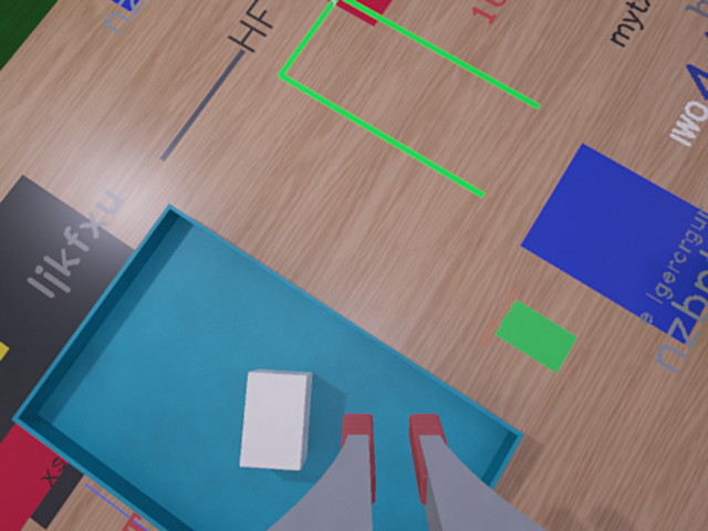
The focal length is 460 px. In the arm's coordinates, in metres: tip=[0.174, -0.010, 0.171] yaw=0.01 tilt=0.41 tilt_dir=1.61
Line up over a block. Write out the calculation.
Block: at (277, 419)
Where the gripper would land: (380, 390)
Gap right in the picture ≈ -0.051 m
Gap up in the picture ≈ -0.012 m
Picture right, in the arm's axes = (cos(yaw), sin(yaw)) = (cos(0.01), sin(0.01)) = (1.000, 0.010)
Picture up, in the arm's axes = (-sin(yaw), cos(yaw)) = (-0.010, 1.000)
Move = gap right × picture right + gap up × picture up = -0.051 × (1.000, 0.010) + (-0.012) × (-0.010, 1.000) = (-0.051, -0.013) m
Target = tip + move = (0.174, -0.010) + (-0.051, -0.013) = (0.123, -0.023) m
Distance to move = √((-0.051)² + (-0.013)²) = 0.053 m
Already lined up (within 0.02 m)? 0.053 ≥ 0.02, so no
